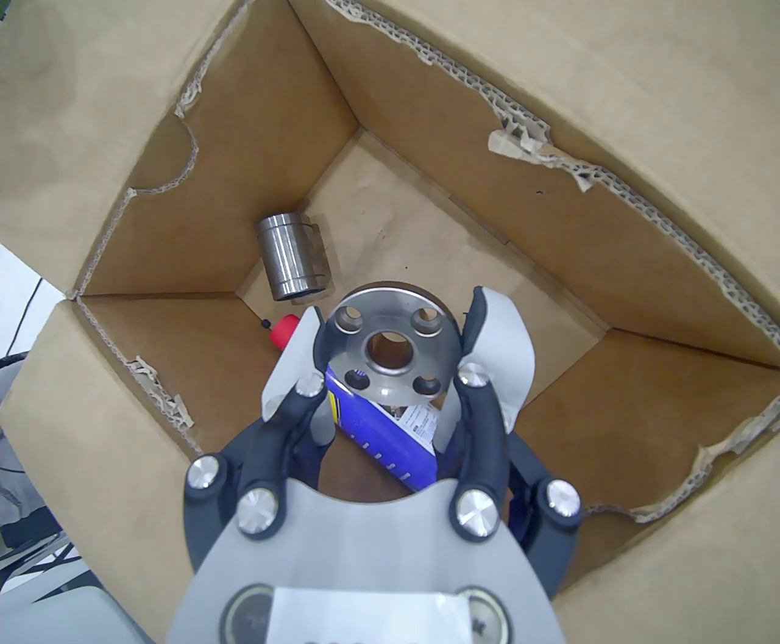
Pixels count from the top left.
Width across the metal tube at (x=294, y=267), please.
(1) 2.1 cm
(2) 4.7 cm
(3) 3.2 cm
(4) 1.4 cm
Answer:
2
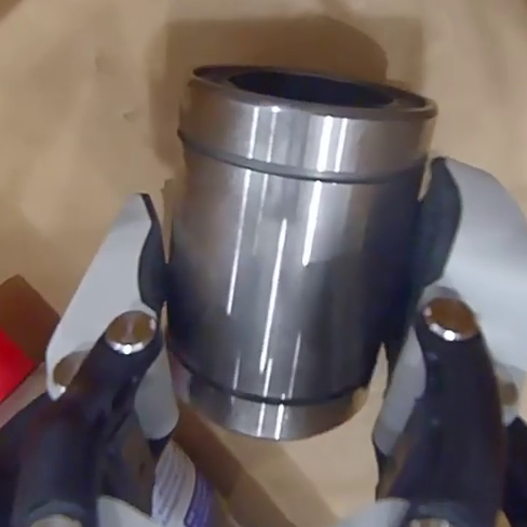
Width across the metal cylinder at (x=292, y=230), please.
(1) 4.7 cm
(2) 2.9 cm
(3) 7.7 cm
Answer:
1
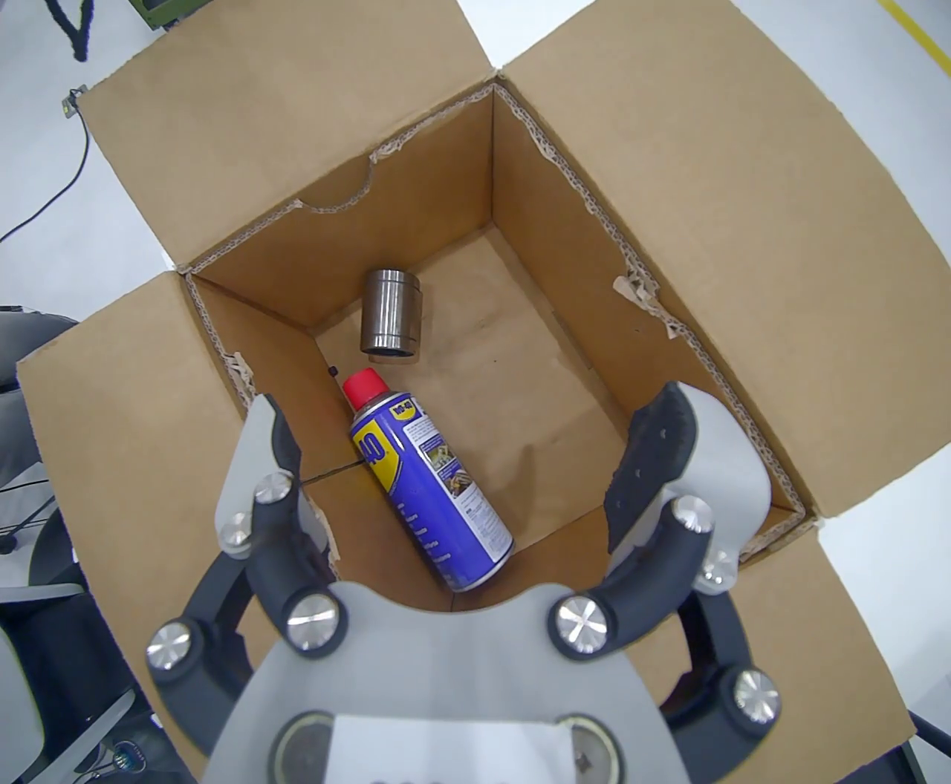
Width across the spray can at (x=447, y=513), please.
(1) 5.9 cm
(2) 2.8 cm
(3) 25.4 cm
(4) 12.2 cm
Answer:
1
